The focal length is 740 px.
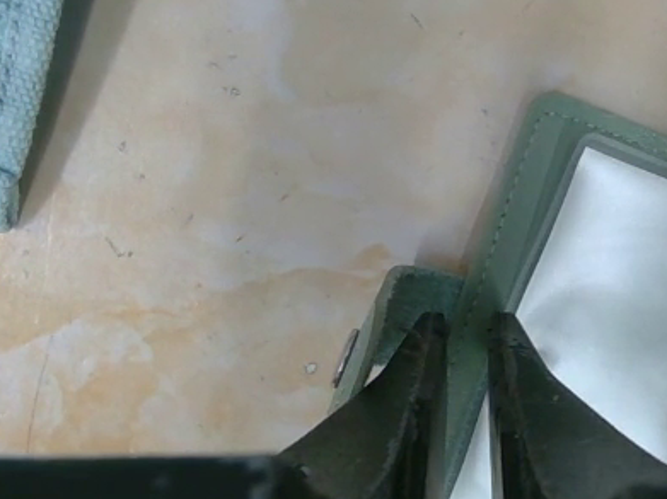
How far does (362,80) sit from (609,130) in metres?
0.051

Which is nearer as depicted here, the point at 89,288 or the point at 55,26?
the point at 55,26

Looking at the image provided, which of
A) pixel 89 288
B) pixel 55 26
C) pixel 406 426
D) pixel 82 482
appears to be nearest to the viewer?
pixel 82 482

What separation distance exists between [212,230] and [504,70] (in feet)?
0.216

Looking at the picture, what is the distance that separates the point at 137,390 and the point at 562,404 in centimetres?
9.2

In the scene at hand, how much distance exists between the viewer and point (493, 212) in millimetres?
148

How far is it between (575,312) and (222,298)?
7.2 centimetres

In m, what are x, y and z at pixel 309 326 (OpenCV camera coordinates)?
(-0.004, 0.016, 0.154)

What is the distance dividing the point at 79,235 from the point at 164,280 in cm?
1.8

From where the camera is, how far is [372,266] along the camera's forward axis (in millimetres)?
151

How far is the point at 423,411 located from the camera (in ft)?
0.353

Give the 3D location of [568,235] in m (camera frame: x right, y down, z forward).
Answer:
(0.048, -0.003, 0.146)

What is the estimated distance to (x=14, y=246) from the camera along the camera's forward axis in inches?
5.99

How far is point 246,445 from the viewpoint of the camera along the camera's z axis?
158 mm

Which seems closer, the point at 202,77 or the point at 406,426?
the point at 406,426

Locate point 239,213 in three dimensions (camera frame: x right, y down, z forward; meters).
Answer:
(-0.018, -0.007, 0.150)

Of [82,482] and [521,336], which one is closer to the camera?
[82,482]

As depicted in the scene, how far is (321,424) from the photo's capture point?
0.090m

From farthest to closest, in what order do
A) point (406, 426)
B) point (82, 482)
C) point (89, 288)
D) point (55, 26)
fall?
point (89, 288)
point (55, 26)
point (406, 426)
point (82, 482)

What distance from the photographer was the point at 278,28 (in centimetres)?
14.4

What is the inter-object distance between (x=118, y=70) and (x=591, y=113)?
0.092 meters

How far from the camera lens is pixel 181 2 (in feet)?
0.471

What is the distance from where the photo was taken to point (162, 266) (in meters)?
0.152
